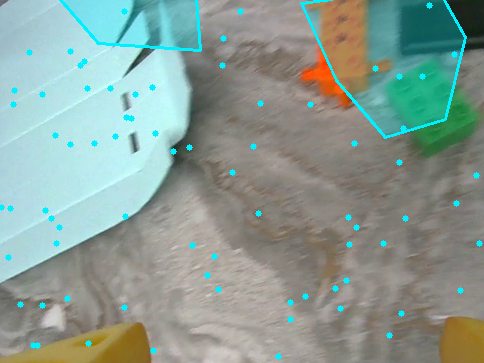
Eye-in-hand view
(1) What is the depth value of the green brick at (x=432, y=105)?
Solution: 20.4 centimeters
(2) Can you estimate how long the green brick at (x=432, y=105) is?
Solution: 5.1 centimeters
